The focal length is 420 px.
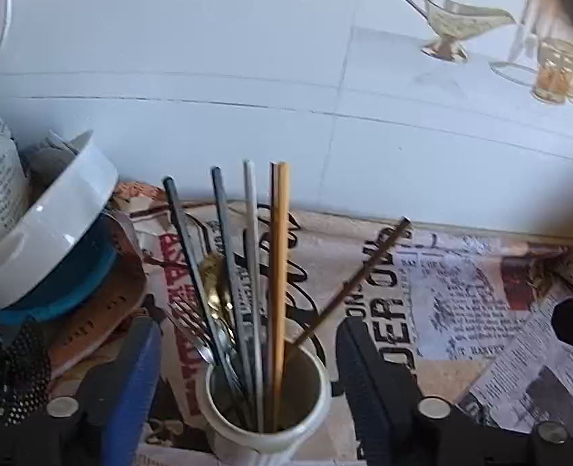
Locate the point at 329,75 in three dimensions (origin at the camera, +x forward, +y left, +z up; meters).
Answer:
(0.380, -0.043, 0.150)

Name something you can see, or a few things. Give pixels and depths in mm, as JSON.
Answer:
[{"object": "cup", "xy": [267, 413], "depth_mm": 293}, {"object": "tan chopstick", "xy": [280, 274], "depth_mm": 280}, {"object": "gold spoon", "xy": [216, 284], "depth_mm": 273}]

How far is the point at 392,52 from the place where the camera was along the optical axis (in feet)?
1.194

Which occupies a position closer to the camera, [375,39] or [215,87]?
[375,39]

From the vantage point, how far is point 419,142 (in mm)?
429

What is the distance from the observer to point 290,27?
0.347 metres

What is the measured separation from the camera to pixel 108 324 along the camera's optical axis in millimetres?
357

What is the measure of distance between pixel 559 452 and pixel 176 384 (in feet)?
1.125

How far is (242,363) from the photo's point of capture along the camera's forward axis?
29.0cm

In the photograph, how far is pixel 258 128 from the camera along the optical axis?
0.416 metres

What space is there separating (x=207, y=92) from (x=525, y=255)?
1.512 ft

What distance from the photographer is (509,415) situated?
363mm

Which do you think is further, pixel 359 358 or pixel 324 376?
pixel 324 376

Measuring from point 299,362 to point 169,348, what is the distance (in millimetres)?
148

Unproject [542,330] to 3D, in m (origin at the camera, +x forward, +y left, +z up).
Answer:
(0.453, -0.330, -0.125)

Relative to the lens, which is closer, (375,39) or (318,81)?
(375,39)

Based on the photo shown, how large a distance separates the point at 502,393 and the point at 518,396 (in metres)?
0.021

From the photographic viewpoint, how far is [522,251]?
491 millimetres
